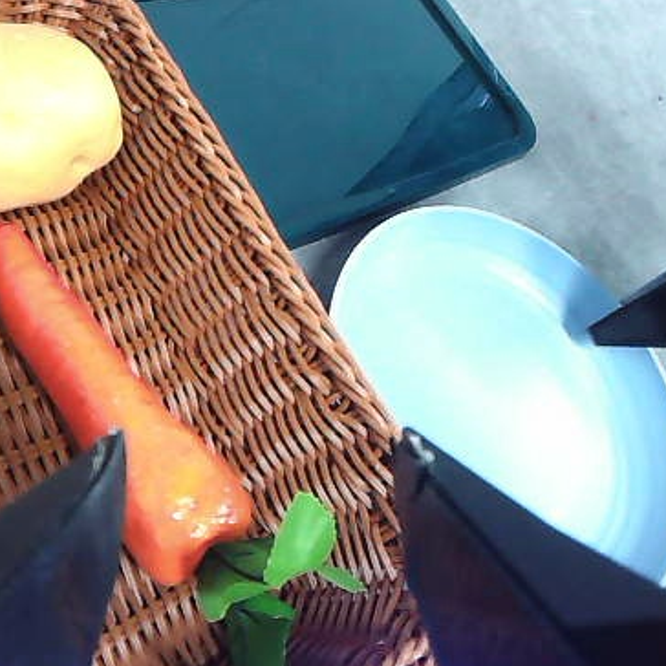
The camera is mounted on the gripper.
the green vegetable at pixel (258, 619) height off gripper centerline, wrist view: down by 12.3cm
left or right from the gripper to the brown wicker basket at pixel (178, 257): left
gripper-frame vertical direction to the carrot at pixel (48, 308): down
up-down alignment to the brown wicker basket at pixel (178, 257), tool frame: down by 3.2cm
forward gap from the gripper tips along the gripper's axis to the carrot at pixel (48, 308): 16.2cm
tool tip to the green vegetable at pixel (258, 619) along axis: 11.0cm
